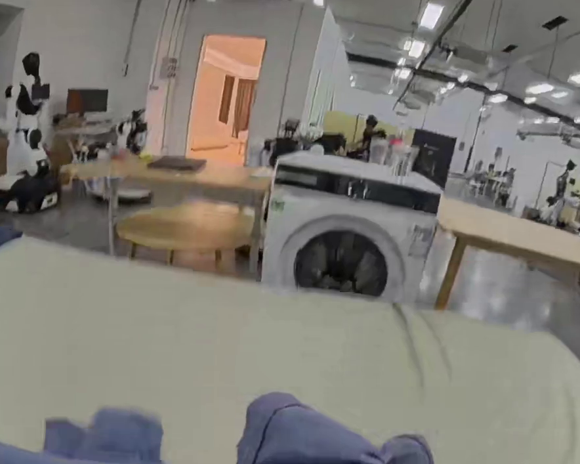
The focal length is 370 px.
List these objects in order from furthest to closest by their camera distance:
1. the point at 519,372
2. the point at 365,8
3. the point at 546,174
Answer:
1. the point at 365,8
2. the point at 546,174
3. the point at 519,372

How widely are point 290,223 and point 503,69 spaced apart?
26.424ft

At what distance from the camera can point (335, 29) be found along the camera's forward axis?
6372mm

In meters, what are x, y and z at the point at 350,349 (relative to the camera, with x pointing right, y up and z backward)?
(0.111, -0.223, -0.678)

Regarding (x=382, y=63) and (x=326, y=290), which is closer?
(x=326, y=290)

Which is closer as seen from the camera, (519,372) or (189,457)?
(189,457)

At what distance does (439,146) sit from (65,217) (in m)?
6.503

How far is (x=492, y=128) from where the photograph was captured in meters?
6.837

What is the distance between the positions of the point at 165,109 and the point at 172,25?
1.422 metres

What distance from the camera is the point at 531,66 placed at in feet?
21.566

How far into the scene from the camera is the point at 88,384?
1.654ft

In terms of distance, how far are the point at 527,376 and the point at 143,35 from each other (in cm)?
660.6

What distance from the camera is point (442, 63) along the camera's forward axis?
7.304 meters

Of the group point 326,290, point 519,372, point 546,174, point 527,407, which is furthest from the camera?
point 546,174

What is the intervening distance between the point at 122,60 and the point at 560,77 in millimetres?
8416

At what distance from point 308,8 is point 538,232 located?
219.45 inches

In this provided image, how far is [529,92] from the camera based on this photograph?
264.71 inches

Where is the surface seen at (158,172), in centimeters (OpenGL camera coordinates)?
(-54.7, 25.3, -150.8)

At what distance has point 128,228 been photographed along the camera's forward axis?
67.98 inches

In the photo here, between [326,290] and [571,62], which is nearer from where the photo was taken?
[326,290]

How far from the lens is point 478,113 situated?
692.5 centimetres

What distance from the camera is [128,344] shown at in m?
0.624

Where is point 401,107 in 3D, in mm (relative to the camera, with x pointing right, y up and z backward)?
(2232, 2733, -7541)
